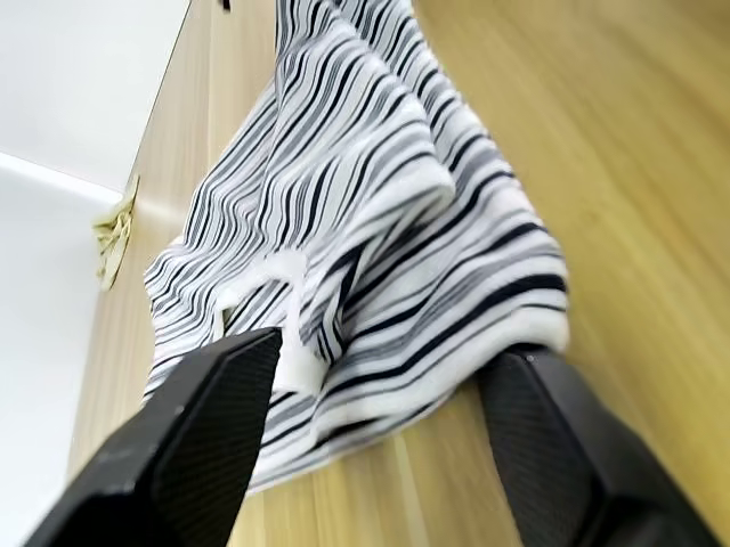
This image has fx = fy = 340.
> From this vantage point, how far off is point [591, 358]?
8.4 centimetres
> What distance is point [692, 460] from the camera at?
7.0 centimetres
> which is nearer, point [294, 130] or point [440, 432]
point [440, 432]
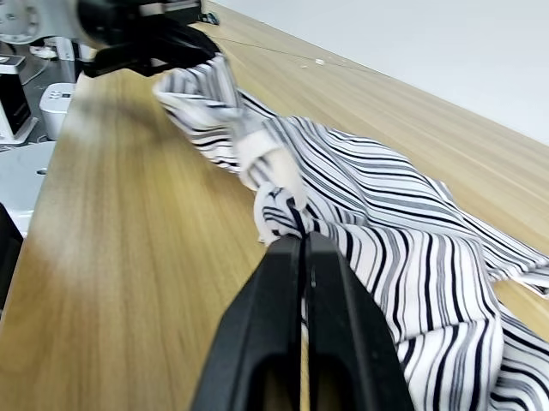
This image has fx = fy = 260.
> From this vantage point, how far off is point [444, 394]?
12.1 centimetres
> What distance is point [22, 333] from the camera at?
13.6 centimetres
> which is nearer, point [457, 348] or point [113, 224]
point [457, 348]
